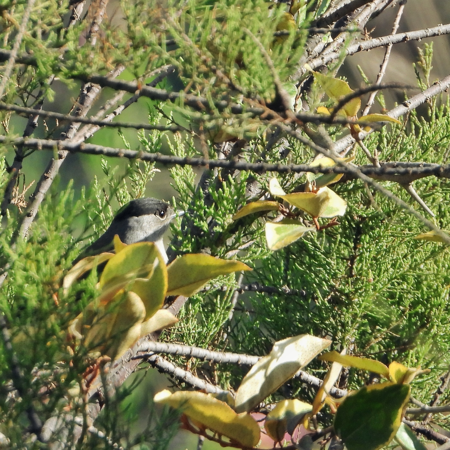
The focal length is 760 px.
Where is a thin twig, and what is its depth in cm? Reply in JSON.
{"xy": [218, 358], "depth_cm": 40.3}
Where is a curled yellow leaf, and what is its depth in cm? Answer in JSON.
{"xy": [198, 272], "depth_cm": 34.3}
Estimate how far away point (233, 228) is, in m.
0.41
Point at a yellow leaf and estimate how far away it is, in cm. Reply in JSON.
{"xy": [276, 368], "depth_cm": 35.0}
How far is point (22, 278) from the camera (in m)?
0.30
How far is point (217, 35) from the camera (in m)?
0.33
